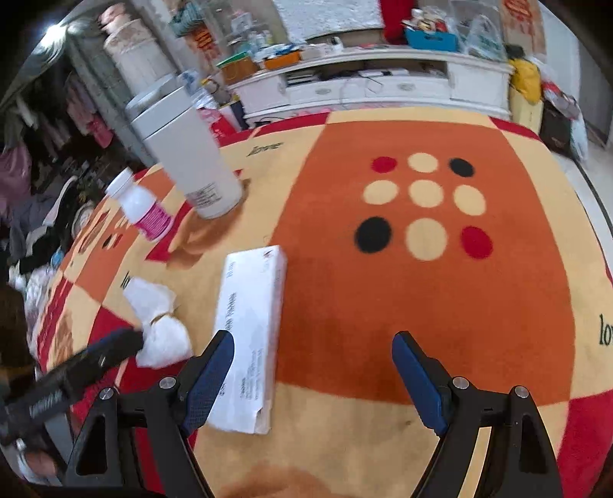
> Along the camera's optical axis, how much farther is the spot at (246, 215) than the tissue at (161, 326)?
8.3 cm
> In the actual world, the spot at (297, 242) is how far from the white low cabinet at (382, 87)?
148.3 cm
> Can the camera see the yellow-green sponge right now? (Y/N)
N
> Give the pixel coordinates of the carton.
(249, 337)
